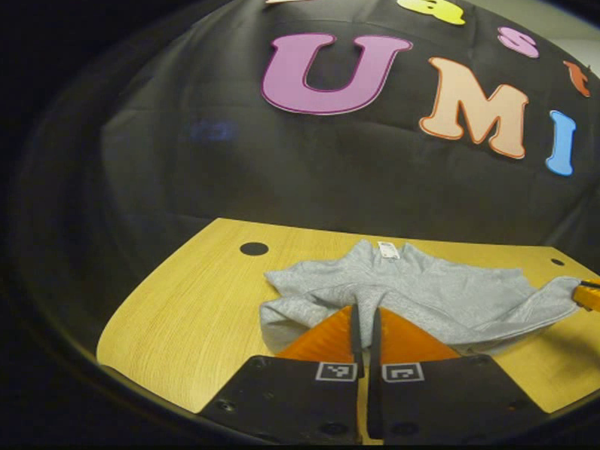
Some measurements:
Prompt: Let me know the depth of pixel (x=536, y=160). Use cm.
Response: About 40.5cm

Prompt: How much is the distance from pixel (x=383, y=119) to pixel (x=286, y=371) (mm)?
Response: About 507mm

